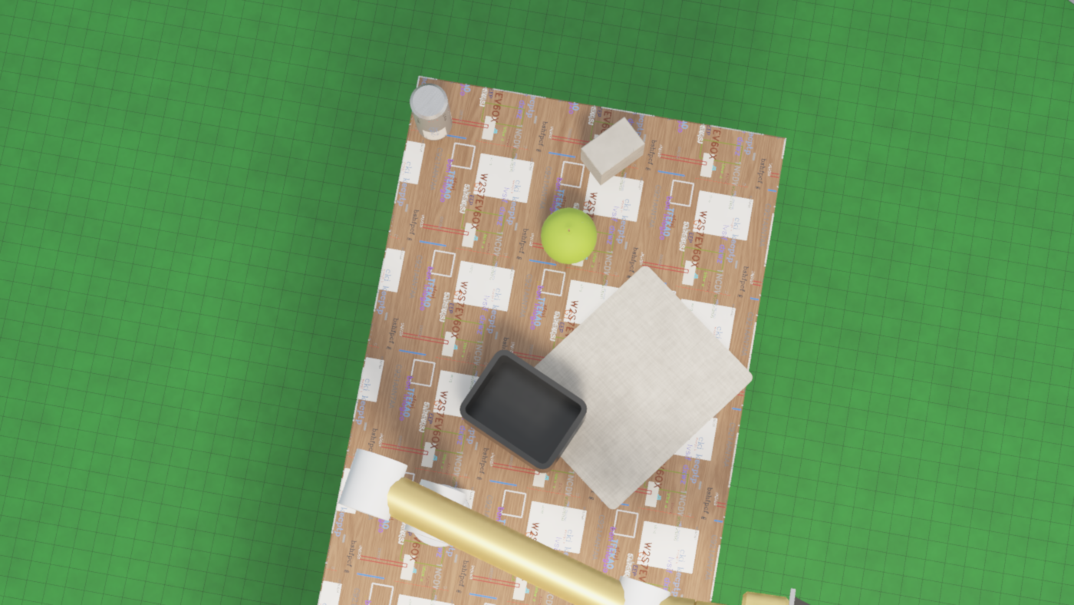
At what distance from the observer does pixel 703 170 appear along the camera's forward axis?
296.9cm

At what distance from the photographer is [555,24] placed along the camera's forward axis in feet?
12.309

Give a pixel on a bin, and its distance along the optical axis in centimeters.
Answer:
(523,411), 291.2 centimeters

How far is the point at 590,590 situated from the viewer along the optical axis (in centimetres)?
251.3

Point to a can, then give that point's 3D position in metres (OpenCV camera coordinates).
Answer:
(431, 111), at (-0.149, -0.268, 2.850)

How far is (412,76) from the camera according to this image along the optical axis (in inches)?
147.24

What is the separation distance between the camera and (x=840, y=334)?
365.7 centimetres

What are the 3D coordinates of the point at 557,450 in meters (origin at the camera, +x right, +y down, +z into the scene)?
(0.028, 0.206, 2.823)

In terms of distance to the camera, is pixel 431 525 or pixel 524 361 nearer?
pixel 431 525

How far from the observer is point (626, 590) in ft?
8.262

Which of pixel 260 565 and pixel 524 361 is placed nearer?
pixel 524 361

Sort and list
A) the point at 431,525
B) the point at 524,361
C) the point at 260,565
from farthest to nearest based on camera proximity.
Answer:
the point at 260,565 → the point at 524,361 → the point at 431,525

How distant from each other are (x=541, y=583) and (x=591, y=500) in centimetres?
39.1

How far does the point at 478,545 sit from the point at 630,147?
26.91 inches

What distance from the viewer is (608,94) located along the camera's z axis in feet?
12.238

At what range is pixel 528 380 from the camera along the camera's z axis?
291.9 cm

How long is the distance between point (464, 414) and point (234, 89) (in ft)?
3.791

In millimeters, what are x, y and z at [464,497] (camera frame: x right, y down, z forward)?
(-99, 268, 2777)

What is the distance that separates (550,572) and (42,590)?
142.5 centimetres
